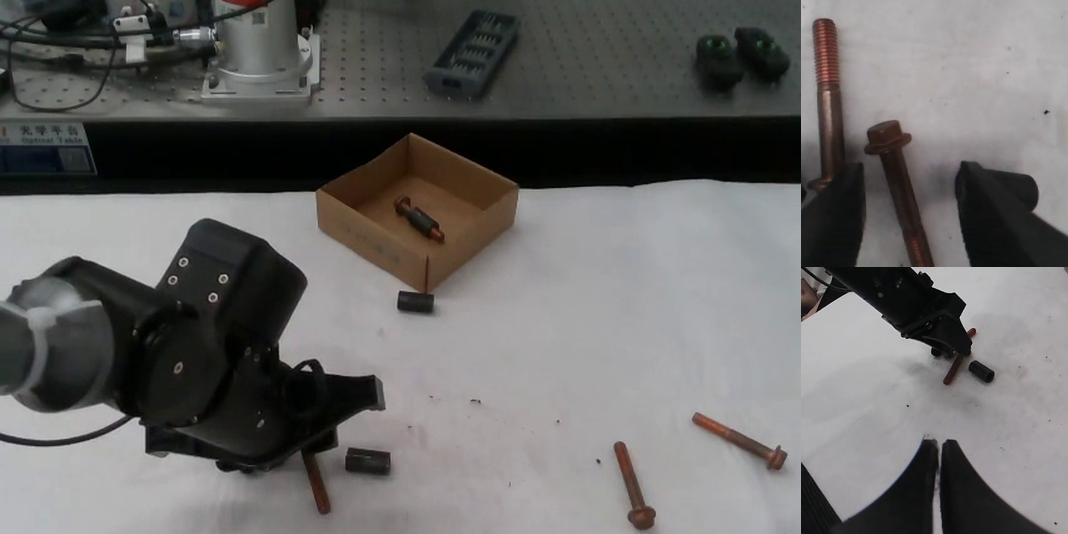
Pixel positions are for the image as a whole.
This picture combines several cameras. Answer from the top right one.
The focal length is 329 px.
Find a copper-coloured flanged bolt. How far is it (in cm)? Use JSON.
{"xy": [902, 211], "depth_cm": 14.0}
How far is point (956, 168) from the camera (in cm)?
15.6
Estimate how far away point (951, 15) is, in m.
0.156
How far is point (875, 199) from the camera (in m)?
0.145
